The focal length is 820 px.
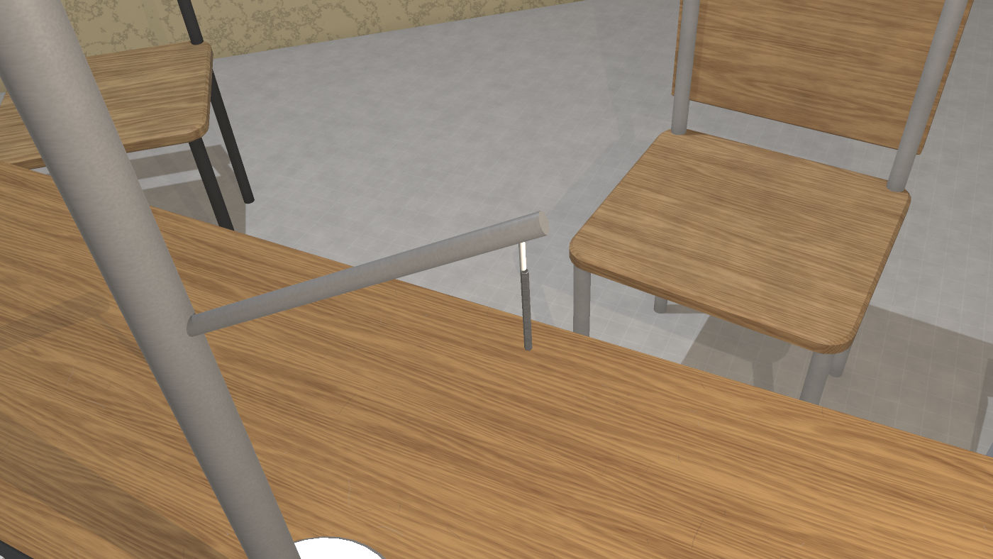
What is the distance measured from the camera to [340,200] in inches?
86.64

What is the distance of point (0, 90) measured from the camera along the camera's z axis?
2.77 metres

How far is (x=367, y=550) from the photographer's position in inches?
22.59

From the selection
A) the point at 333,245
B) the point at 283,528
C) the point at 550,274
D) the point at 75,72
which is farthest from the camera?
the point at 333,245

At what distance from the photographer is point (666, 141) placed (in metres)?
1.49

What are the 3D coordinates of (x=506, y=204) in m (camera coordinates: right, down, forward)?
(0.027, -0.195, 2.143)

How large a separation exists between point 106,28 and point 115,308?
229.1cm

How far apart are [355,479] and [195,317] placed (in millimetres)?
326

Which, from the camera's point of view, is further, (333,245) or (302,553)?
(333,245)

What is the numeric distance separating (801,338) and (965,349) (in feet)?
2.56

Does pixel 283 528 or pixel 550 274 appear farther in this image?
pixel 550 274

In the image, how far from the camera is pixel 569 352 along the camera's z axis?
28.28 inches

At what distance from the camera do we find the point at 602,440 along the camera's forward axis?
64.8 cm

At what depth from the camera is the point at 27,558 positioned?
58.5cm

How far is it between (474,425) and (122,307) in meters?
0.38

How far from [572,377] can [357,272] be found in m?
0.42

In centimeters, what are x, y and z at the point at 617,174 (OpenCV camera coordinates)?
(32.5, -28.3, 221.4)

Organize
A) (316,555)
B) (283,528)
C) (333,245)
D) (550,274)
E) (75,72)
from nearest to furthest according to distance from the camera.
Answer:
(75,72), (283,528), (316,555), (550,274), (333,245)

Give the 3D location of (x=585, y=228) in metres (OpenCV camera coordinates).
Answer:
(0.143, -0.083, 1.325)

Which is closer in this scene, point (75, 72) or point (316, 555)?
point (75, 72)

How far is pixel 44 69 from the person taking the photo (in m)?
0.26

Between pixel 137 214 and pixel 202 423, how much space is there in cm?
11.3

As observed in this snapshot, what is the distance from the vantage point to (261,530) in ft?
1.43
